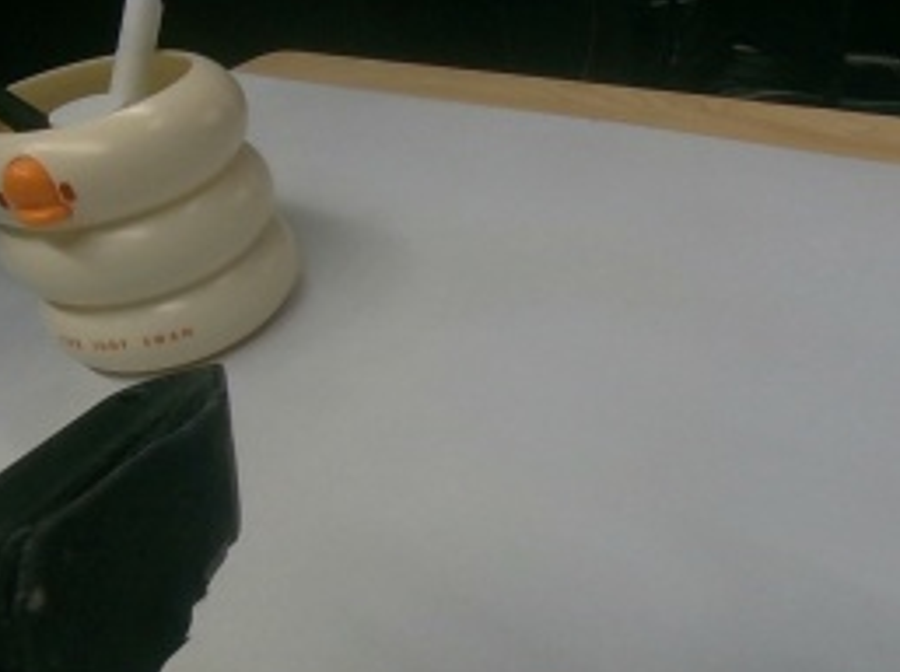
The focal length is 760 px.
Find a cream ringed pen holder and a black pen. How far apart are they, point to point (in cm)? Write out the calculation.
Cream ringed pen holder: pixel (127, 201), depth ≈ 24.9 cm
Black pen: pixel (19, 117), depth ≈ 26.9 cm
Offset across the image ≈ 6.0 cm
Depth offset = 26.9 - 24.9 = 2.0 cm
Total distance = sqrt(offset across the image^2 + depth offset^2) = sqrt(6.0^2 + 2.0^2) = 6.3 cm
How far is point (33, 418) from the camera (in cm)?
28.8
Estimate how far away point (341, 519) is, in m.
0.232
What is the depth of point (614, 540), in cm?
21.4
